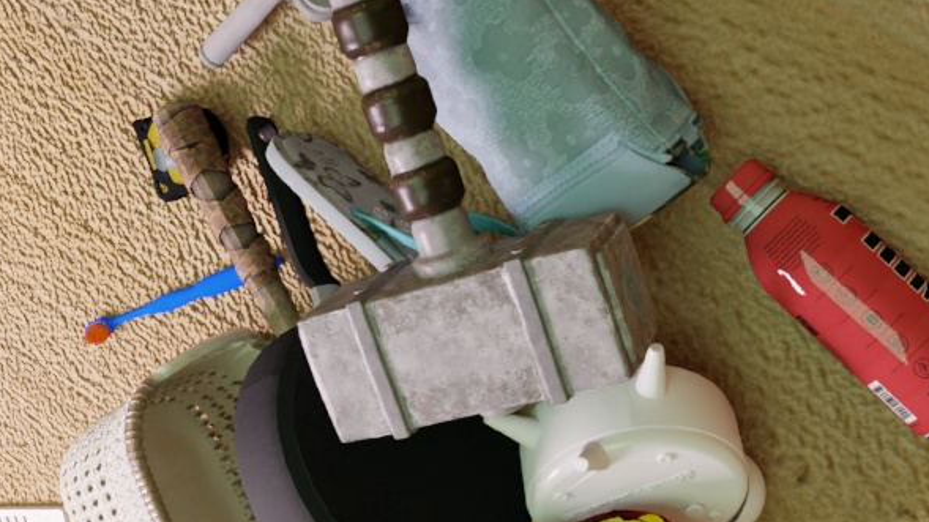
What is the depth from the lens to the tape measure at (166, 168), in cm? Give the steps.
Opposite edges: (144, 117), (176, 200)
True size across the line of sight ≈ 6.0 cm
Size in pixels = √((176 - 144)² + (200 - 117)²) = 89 px
Focal length ≈ 1450 px
Distance from the camera = focal length · true size / size in pixels = 1450 · 6.0 / 89 = 97.8 cm
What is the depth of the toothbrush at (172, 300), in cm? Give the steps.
Opposite edges: (81, 338), (239, 275)
True size across the line of sight ≈ 12.0 cm
Size in pixels = √((239 - 81)² + (338 - 275)²) = 170 px
Distance from the camera = focal length · true size / size in pixels = 1450 · 12.0 / 170 = 102.4 cm
